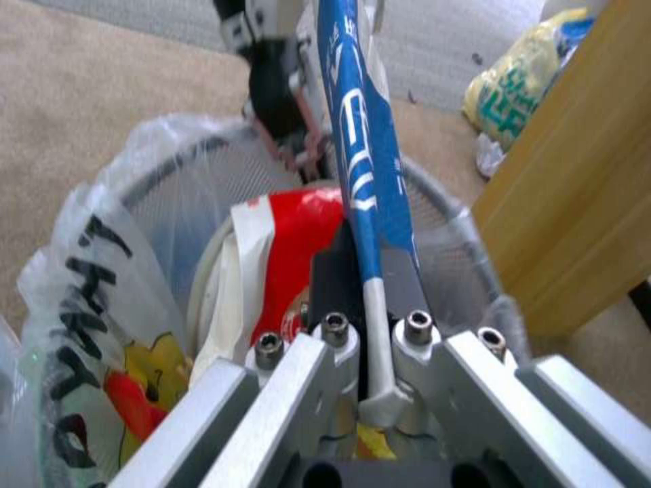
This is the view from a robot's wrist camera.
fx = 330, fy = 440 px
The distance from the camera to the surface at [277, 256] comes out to 0.223 m.
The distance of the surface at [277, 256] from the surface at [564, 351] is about 0.790 m.
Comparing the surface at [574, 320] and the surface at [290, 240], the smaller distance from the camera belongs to the surface at [290, 240].
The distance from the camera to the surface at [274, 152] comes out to 0.245 m.
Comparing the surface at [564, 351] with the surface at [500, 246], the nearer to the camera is the surface at [500, 246].
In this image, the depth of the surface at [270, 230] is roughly 0.218 m.
